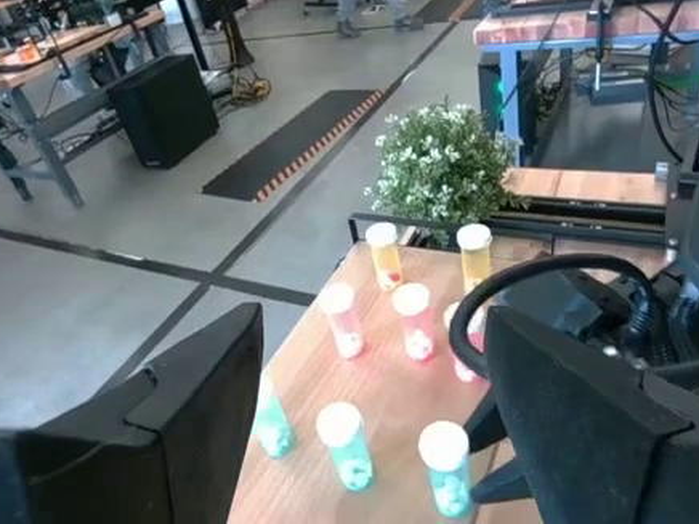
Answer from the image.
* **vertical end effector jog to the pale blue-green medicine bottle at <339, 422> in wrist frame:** 16 centimeters down.
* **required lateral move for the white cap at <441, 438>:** Right.
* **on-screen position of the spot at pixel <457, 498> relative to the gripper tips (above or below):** Below.
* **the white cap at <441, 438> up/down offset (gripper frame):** 14 centimeters down.
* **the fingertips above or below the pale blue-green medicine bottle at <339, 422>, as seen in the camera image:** Above.
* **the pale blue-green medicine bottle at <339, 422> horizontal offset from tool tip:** 1 centimeter left.
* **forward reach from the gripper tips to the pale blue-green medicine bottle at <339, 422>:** 16 centimeters.
